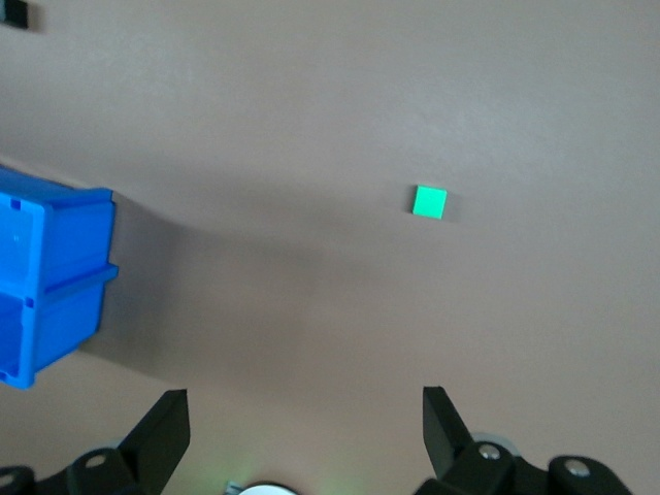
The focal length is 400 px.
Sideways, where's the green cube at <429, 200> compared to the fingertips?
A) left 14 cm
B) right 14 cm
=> B
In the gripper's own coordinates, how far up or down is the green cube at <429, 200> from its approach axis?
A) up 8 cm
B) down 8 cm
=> A
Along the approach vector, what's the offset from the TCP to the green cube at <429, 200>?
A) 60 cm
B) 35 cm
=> B
